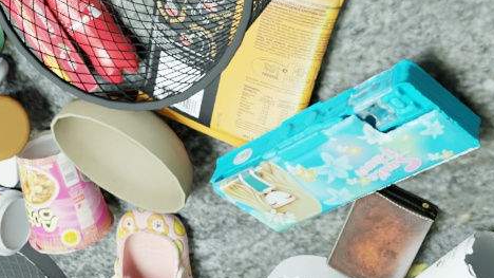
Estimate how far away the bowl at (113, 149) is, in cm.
94.8
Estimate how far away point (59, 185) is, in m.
0.994
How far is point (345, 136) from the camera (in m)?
0.797
